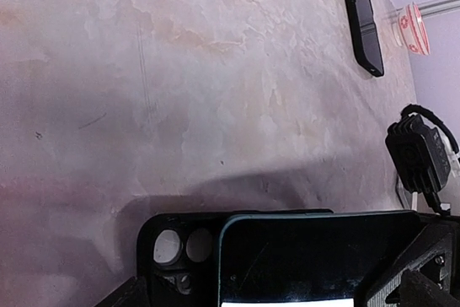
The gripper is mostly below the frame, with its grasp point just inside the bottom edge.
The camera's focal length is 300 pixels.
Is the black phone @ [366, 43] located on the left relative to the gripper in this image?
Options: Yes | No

No

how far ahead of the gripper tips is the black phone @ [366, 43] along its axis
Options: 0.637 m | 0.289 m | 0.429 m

0.289 m

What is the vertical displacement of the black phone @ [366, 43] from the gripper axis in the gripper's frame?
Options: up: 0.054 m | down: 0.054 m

up: 0.054 m

